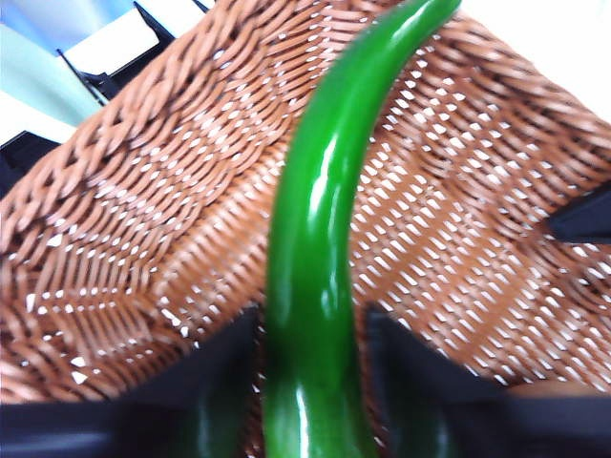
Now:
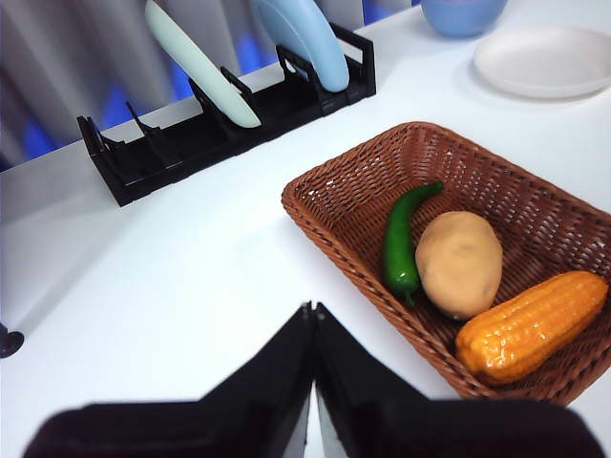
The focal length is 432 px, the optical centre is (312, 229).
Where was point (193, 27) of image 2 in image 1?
out of view
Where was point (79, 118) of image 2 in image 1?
out of view
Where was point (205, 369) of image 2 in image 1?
out of view
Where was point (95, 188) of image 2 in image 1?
out of view
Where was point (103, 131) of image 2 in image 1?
out of view
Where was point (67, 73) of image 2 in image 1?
out of view
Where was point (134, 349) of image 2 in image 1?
out of view
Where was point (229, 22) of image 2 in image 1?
out of view
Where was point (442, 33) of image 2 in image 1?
out of view
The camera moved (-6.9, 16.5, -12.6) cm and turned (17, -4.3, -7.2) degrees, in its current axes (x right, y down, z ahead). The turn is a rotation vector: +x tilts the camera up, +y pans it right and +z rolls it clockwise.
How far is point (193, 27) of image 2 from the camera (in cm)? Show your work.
Same point in image 1: out of view, so can't triangulate
Depth by eye ≈ 71.1 cm
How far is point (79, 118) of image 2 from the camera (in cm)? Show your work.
Same point in image 1: out of view, so can't triangulate
Depth by eye ≈ 58.4 cm
